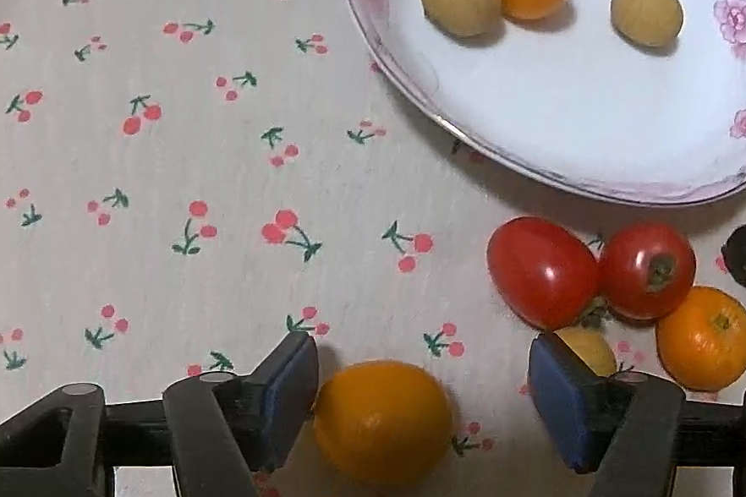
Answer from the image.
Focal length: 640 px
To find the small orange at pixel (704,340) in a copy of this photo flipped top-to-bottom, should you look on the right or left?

right

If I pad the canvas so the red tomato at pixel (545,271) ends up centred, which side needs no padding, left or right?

left

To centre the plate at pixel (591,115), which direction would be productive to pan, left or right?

right

